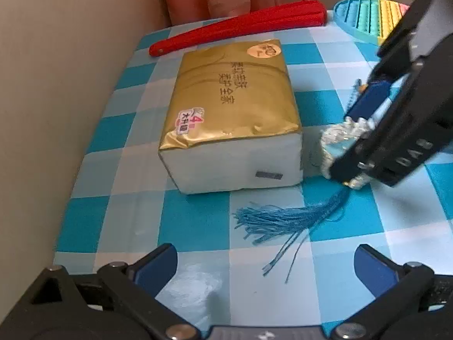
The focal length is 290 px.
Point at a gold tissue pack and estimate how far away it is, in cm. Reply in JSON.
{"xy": [230, 100], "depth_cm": 19.8}
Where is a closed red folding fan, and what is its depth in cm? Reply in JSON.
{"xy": [241, 25], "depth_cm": 38.3}
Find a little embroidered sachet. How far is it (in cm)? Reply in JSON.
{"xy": [337, 141], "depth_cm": 20.9}
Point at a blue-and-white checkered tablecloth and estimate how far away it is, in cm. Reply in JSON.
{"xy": [199, 225], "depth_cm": 21.1}
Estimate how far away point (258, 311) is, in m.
0.170
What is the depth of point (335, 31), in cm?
38.6
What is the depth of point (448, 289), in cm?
7.8
